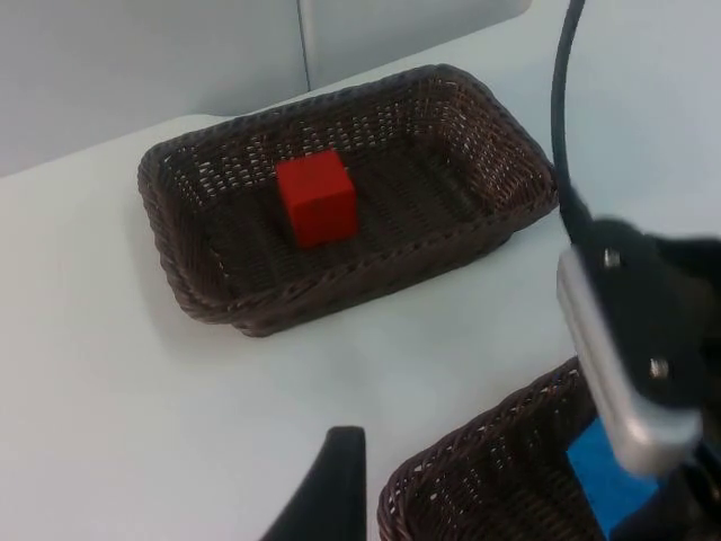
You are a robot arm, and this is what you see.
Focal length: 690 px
Distance of the red cube at [317, 198] from the lens in cm? 50.8 cm
Compare point [167, 429] with point [625, 28]: which one is closer to the camera? point [167, 429]
Compare the depth of point [395, 18] and point [605, 203]; which is closer to the camera? point [605, 203]
Not the pixel distance, the real one: how far is point [341, 503] from the red cube at [317, 198] in cm? 43.2 cm
please estimate depth for point [341, 503]
(in cm) 8.6 cm
camera-to-point [658, 61] minus camera-to-point [682, 423] in cm? 50.6 cm
